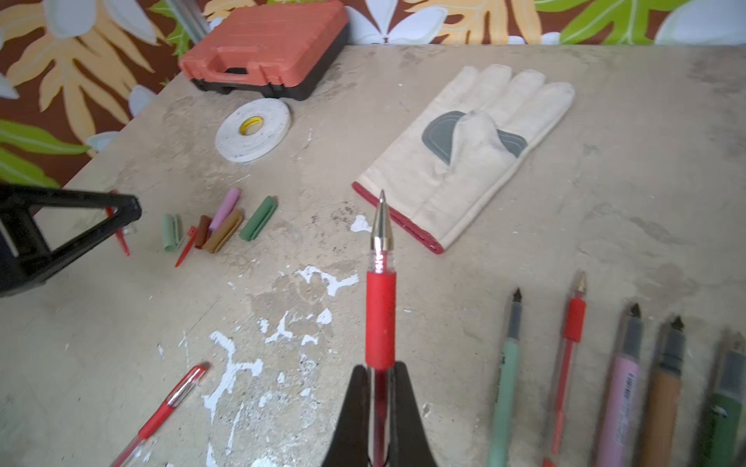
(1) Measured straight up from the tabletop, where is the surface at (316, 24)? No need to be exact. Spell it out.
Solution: Five centimetres
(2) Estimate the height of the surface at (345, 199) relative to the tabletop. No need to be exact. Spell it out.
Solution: Zero centimetres
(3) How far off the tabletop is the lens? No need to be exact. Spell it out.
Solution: Twenty-four centimetres
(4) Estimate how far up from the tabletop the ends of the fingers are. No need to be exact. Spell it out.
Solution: Thirteen centimetres
